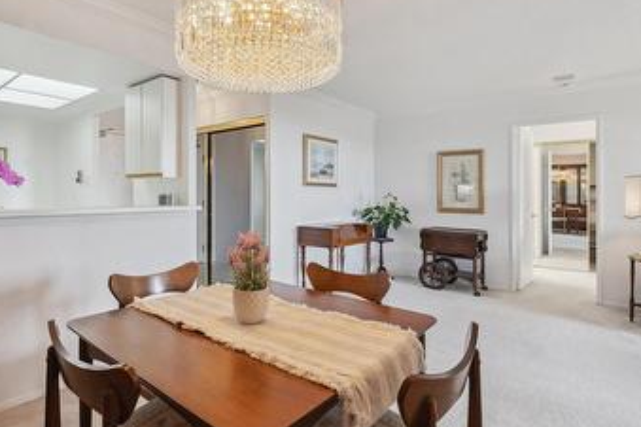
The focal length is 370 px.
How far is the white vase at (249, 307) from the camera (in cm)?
141.5
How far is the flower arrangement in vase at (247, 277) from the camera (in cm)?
141.5
